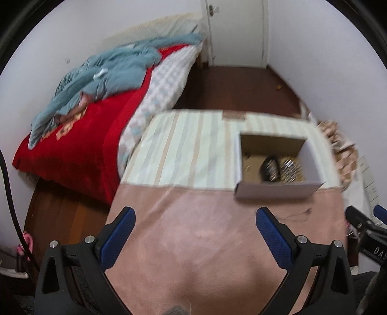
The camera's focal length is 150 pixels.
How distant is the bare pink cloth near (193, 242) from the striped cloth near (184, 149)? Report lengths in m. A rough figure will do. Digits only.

0.23

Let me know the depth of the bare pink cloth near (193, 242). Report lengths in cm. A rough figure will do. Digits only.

25

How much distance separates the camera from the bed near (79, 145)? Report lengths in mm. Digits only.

388

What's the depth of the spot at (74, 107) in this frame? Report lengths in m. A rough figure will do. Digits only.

0.54

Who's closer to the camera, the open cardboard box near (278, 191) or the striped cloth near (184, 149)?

open cardboard box

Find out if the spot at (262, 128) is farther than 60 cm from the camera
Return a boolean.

False

